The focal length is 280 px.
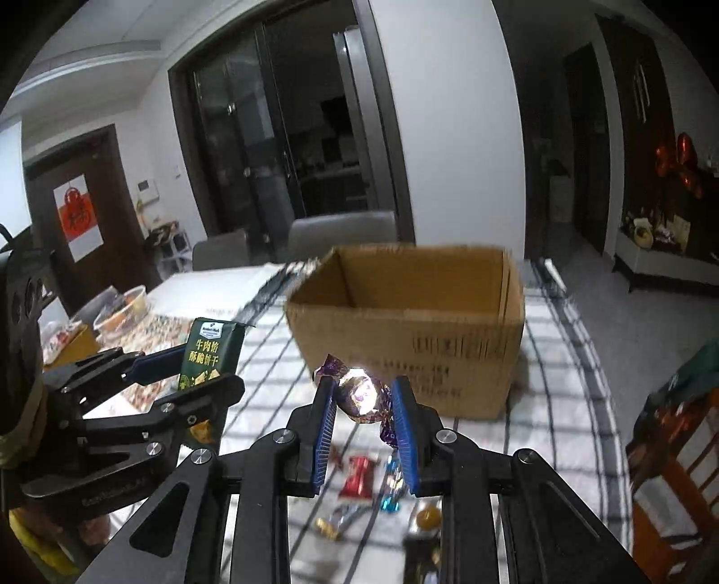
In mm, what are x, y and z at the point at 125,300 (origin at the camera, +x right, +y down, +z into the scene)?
(-926, -34, 780)

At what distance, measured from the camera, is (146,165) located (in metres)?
1.59

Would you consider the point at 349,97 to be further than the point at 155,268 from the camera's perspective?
No

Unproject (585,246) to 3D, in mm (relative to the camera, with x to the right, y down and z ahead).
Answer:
(2228, -630, 2073)

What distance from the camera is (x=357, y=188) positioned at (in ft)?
10.66

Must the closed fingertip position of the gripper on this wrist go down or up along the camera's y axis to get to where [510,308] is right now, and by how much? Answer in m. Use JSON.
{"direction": "up", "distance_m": 0.038}

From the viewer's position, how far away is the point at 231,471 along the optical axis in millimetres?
64

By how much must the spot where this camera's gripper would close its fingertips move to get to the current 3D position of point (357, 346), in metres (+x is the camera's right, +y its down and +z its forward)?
(-0.007, -0.001, 0.138)

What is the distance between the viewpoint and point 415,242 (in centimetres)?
145.0

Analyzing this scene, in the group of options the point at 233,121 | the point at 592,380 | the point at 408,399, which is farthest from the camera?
the point at 233,121

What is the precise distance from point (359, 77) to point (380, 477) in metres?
1.70

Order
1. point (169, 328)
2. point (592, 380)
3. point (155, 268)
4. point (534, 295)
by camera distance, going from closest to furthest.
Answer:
point (592, 380), point (534, 295), point (169, 328), point (155, 268)

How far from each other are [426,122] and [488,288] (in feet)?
3.67

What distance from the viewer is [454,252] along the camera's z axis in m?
0.32

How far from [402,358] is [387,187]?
1385 millimetres

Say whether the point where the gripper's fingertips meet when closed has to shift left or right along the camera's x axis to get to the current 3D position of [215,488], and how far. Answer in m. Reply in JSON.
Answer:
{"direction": "left", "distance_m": 0.043}

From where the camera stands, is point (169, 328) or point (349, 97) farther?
point (349, 97)

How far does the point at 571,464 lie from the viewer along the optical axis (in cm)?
19.6

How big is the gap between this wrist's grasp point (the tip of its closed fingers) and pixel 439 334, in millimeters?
113

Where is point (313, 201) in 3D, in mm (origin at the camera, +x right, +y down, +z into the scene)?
(-680, -1462, 3530)

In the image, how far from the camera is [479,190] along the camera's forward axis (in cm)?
117.0

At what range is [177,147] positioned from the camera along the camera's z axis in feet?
4.81

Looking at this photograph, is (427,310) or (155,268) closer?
(427,310)

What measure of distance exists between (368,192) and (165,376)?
1.67 metres

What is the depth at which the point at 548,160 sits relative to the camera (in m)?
2.43

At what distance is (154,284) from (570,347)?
2652 millimetres

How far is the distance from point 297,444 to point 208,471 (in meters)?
0.03
